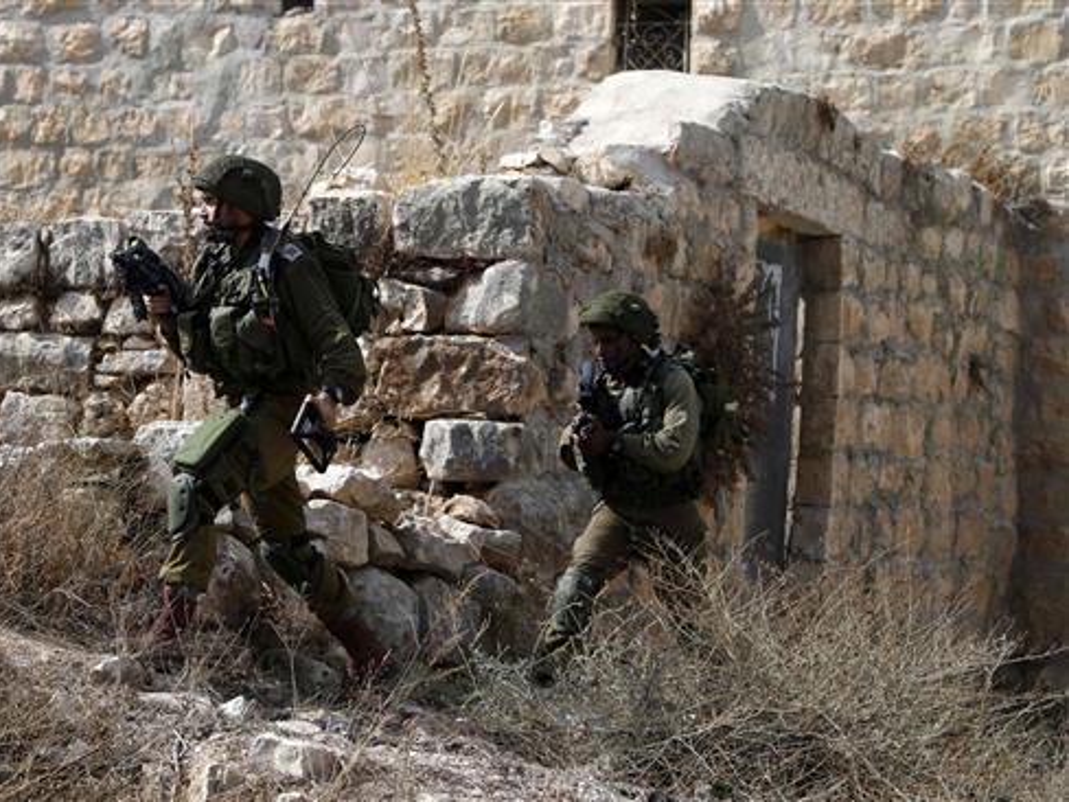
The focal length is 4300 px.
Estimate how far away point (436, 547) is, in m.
14.516
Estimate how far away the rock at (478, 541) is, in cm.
1484.4
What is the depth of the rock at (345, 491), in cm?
1445.3
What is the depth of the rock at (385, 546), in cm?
1439.1
